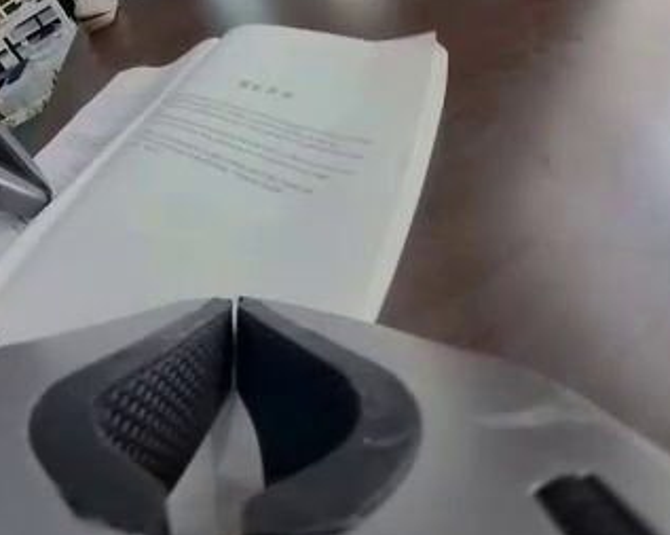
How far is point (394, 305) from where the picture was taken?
0.152 m.
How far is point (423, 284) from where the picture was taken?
0.156 m.
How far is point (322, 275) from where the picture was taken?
0.131 m.
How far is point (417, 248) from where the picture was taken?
0.162 m.
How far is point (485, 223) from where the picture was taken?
0.165 m.
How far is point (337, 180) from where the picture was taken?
0.143 m.
